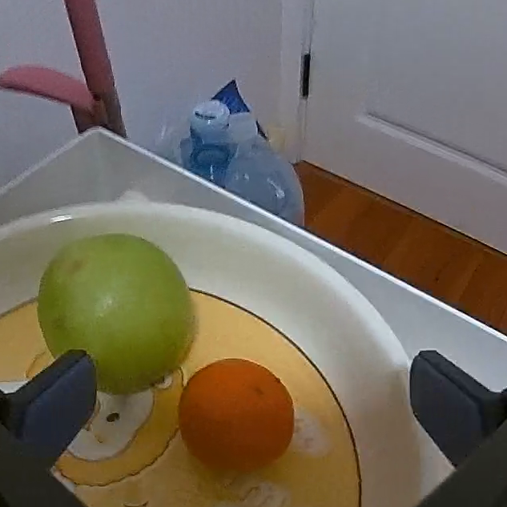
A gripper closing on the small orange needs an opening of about 35 mm.
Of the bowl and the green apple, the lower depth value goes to the green apple.
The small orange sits 170 mm from the camera.
